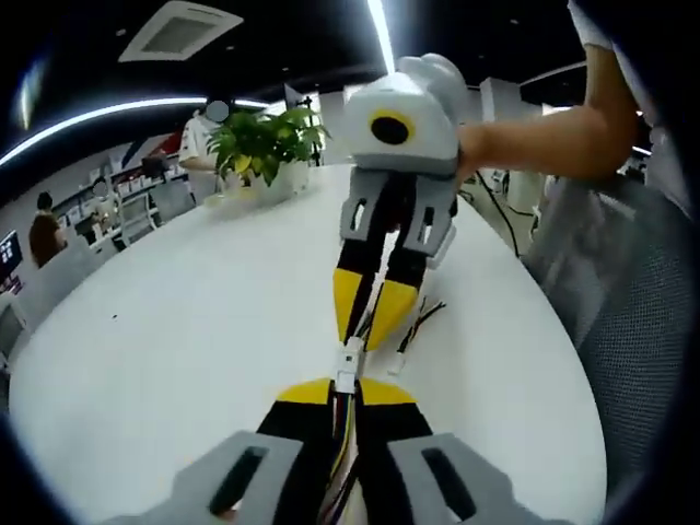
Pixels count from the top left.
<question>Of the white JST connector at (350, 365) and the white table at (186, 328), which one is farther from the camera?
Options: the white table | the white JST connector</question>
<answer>the white table</answer>
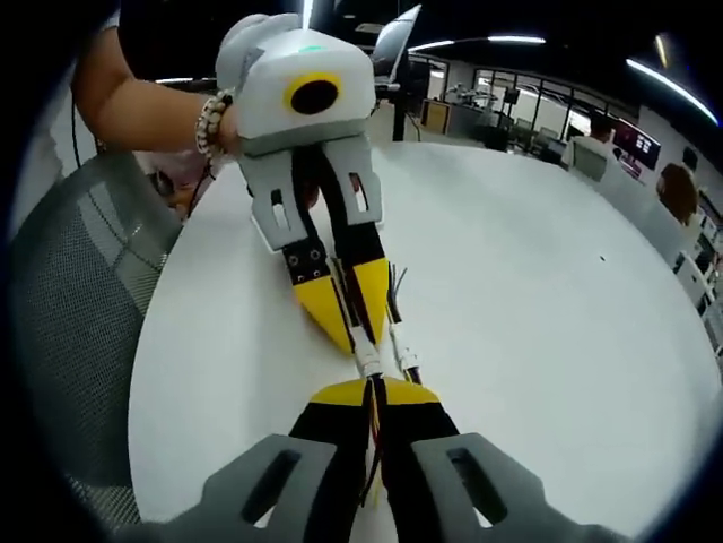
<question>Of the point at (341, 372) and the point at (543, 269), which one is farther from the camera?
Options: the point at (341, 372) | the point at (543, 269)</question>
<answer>the point at (543, 269)</answer>
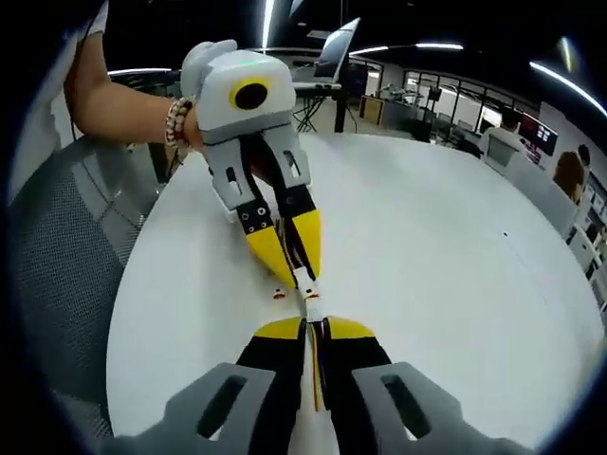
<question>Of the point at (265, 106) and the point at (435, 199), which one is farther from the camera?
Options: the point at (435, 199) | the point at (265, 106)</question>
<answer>the point at (435, 199)</answer>
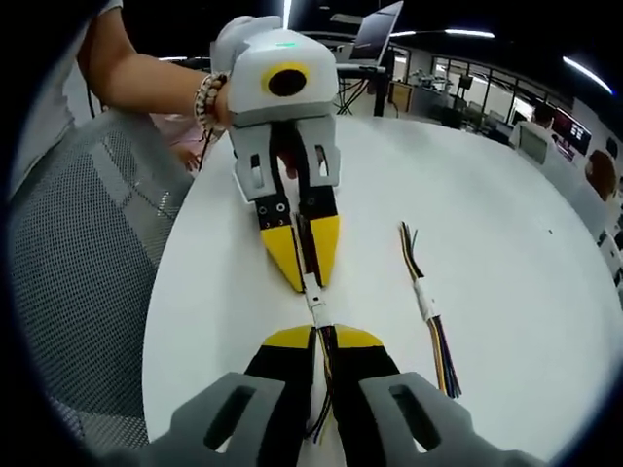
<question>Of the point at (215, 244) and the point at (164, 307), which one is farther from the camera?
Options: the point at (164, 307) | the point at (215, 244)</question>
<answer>the point at (215, 244)</answer>
